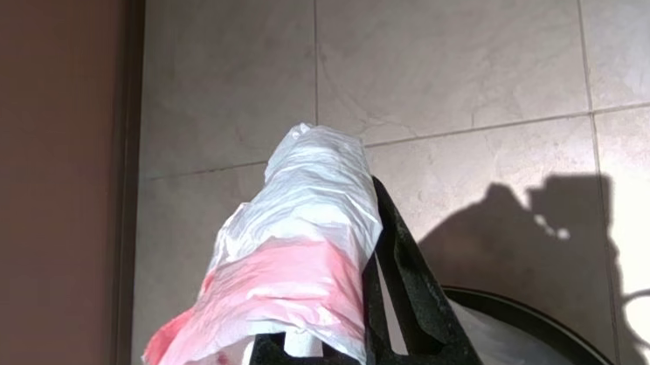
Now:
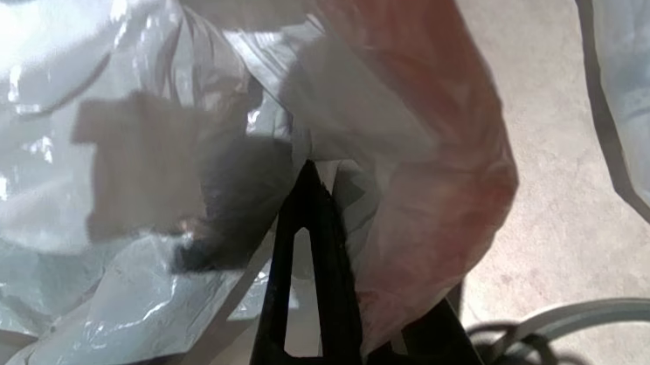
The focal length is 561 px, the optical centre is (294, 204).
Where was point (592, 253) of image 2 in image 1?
out of view
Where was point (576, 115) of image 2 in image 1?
out of view
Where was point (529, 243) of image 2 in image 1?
out of view
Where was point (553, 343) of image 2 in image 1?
out of view
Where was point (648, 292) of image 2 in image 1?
out of view
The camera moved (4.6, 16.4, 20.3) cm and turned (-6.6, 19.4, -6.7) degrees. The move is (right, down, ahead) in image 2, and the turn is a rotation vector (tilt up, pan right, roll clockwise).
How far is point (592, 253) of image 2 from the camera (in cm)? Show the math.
Same point in image 1: out of view, so can't triangulate
Depth by eye: about 32.7 cm
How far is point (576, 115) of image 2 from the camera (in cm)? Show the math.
Same point in image 1: out of view, so can't triangulate
Depth by eye: about 33.3 cm
